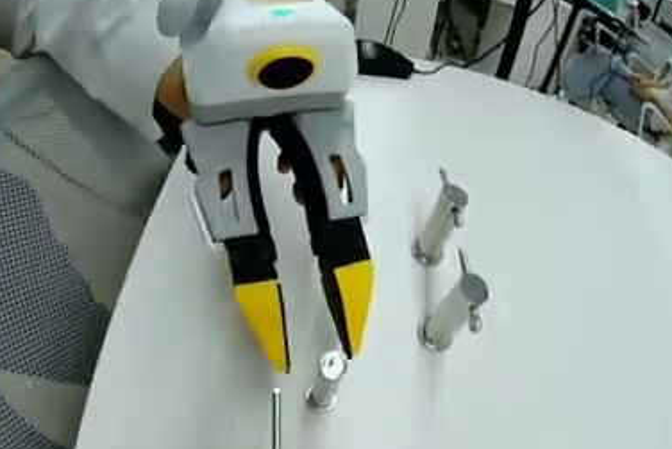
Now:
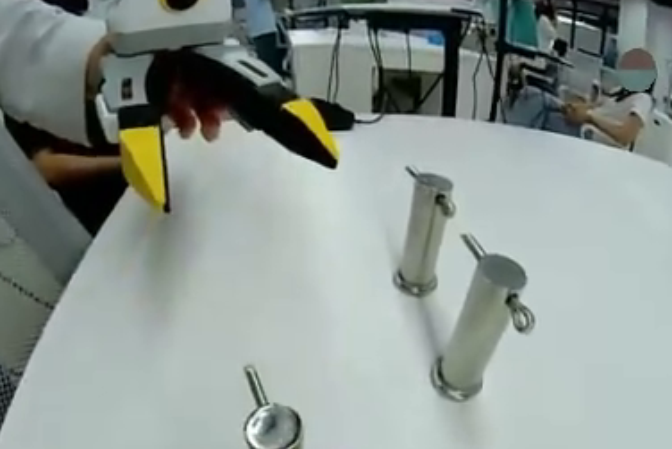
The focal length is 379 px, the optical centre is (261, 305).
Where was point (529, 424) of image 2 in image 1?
[476, 382]
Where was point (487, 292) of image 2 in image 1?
[461, 296]
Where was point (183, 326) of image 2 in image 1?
hidden
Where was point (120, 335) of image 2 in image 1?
[203, 259]
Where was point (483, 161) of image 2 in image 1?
[520, 140]
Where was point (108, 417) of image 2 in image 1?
[196, 324]
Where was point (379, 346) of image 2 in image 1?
[388, 299]
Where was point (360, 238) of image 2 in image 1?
[394, 203]
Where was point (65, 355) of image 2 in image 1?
[158, 270]
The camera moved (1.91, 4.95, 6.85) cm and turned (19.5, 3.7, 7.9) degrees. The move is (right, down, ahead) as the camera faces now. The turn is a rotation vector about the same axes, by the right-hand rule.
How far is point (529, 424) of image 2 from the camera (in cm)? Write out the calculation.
Same point in image 1: (476, 382)
Lens distortion: too large to triangulate
Estimated depth ≈ 13.1 cm
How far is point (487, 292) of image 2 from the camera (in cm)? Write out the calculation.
Same point in image 1: (461, 296)
Lens distortion: too large to triangulate
Estimated depth ≈ 11.3 cm
